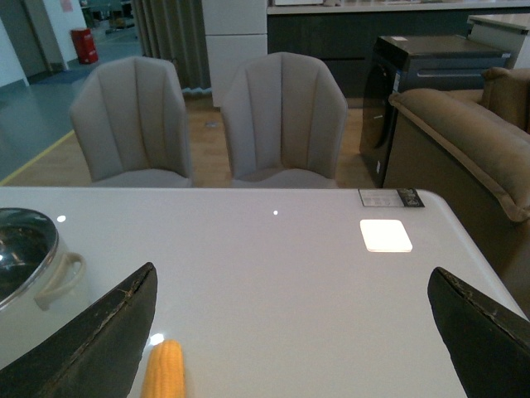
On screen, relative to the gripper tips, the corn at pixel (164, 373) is lower.
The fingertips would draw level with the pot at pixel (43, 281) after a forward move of 20.6 centimetres.
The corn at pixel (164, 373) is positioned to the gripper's left.
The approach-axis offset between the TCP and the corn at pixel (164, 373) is 14.8 centimetres.
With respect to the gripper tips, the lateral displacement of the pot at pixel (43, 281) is 26.6 centimetres to the left.
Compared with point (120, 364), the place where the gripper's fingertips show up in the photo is higher.
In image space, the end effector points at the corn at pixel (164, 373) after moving down.
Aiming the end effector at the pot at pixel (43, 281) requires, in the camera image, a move down.
